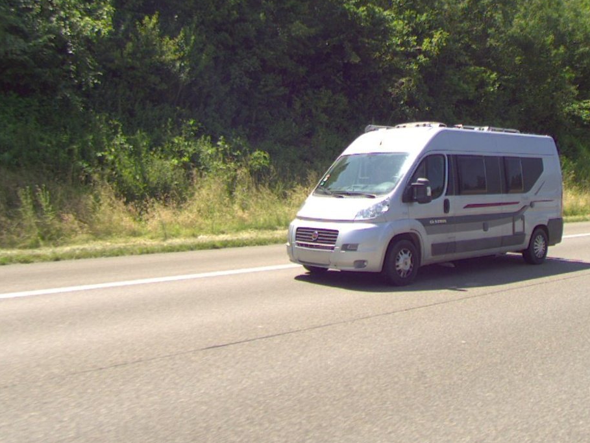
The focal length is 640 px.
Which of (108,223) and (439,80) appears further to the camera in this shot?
(439,80)

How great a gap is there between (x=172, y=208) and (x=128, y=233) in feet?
7.86

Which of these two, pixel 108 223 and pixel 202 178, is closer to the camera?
pixel 108 223

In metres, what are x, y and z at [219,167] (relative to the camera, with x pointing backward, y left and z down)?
(-21.19, 2.49, -1.71)

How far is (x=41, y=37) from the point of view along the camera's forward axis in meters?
17.5

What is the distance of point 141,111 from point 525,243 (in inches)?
549

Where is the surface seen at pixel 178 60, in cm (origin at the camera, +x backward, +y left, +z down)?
(-2296, 423, -559)

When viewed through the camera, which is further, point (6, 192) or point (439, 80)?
point (439, 80)

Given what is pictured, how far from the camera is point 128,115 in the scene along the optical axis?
2165cm

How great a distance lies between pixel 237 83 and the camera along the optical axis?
24.6m

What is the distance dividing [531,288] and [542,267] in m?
2.41

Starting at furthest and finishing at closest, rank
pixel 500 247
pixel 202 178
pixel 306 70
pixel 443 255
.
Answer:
pixel 306 70 > pixel 202 178 > pixel 500 247 > pixel 443 255

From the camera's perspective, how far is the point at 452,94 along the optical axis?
33.8 meters

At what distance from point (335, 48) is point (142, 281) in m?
21.5

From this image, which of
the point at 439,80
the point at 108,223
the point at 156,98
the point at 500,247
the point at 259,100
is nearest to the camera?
the point at 500,247

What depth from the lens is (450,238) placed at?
34.0 feet

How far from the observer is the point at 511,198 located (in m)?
11.5

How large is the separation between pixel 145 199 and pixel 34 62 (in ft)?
17.0

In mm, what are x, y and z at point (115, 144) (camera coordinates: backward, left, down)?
(-18531, 5202, -2151)

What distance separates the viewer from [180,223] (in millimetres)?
17071

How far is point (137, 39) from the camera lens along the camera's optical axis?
70.4 feet

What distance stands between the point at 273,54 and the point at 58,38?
30.2 feet

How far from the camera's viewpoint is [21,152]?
17028 mm
